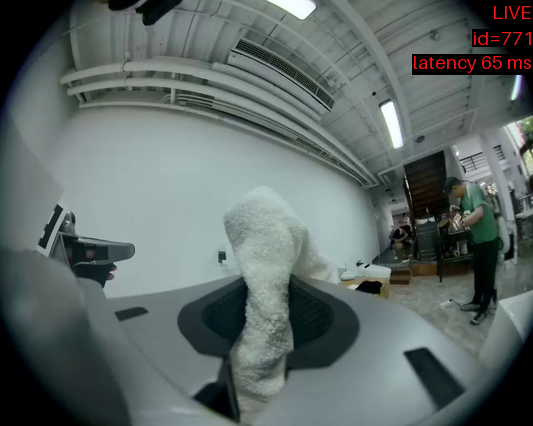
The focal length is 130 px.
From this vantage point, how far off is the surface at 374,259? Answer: I'd estimate 294.6 centimetres.
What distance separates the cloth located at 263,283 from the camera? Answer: 9.0 centimetres from the camera.
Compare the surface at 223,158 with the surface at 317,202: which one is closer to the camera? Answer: The closer one is the surface at 223,158.
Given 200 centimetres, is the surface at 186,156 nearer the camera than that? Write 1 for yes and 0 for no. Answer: 1
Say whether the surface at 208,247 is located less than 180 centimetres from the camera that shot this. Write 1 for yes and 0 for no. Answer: 1
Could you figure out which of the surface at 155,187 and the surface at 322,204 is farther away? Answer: The surface at 322,204 sits farther back.
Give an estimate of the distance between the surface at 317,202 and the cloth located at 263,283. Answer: Around 186.2 centimetres, point to point.
